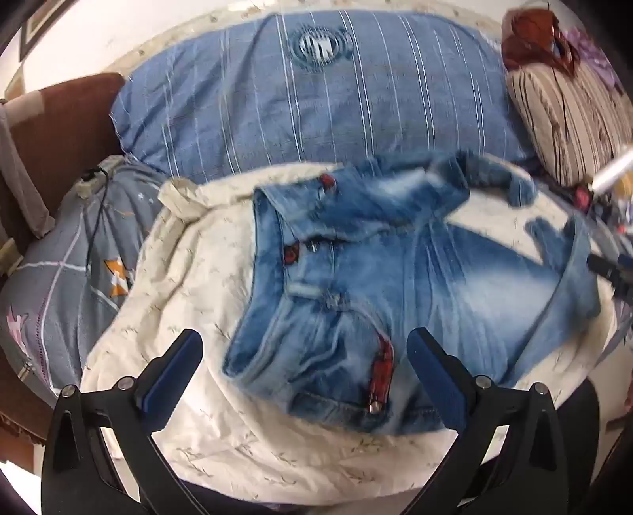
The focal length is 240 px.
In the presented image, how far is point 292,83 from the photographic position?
449 millimetres

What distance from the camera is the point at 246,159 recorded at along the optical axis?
0.508 metres

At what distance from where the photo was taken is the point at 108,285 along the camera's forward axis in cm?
31.0

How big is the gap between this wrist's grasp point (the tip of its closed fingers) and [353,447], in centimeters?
12.6

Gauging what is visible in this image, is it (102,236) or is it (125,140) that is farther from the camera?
(125,140)

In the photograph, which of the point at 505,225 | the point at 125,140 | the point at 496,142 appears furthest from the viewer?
the point at 125,140

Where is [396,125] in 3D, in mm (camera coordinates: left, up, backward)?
(-206, 303, -461)

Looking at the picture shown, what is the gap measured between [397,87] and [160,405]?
2.092 feet

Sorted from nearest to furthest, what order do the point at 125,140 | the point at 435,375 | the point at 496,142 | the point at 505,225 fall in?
the point at 435,375 < the point at 505,225 < the point at 496,142 < the point at 125,140

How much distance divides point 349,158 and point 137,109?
0.637 metres

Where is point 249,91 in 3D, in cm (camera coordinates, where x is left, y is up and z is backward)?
(13.0, 39.2, -45.8)

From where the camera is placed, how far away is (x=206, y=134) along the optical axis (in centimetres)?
49.4

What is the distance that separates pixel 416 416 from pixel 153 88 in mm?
879

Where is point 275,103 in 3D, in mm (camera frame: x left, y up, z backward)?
(66, 353, -467)

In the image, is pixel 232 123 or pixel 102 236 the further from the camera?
pixel 232 123

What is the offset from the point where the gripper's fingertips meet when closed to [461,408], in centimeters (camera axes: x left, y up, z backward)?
(-5.0, -1.3, 7.5)

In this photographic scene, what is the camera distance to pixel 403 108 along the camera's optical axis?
44.6 cm

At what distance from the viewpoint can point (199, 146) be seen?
50.3 cm

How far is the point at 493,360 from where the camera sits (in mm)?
165

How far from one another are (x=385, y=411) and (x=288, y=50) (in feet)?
2.251

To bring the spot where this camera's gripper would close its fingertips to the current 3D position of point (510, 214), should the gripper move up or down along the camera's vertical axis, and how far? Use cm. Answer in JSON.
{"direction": "up", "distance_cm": 11.9}

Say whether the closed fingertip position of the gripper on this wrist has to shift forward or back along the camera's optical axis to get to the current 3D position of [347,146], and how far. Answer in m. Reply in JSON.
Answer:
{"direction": "forward", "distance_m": 0.357}

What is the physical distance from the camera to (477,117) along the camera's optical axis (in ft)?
1.355

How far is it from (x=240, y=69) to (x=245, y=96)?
8.7 cm

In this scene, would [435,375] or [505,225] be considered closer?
[435,375]

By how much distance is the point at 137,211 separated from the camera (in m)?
0.453

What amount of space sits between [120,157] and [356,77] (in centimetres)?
68.2
